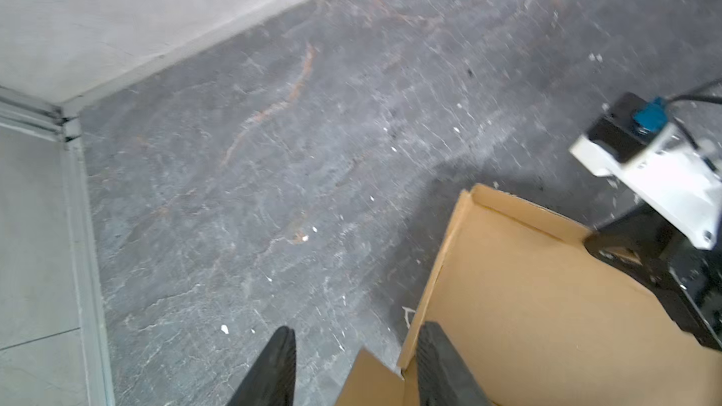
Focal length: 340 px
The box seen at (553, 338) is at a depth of 31.2cm.
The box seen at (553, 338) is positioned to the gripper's right.
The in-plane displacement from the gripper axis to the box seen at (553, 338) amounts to 18.5cm right and 19.5cm down.
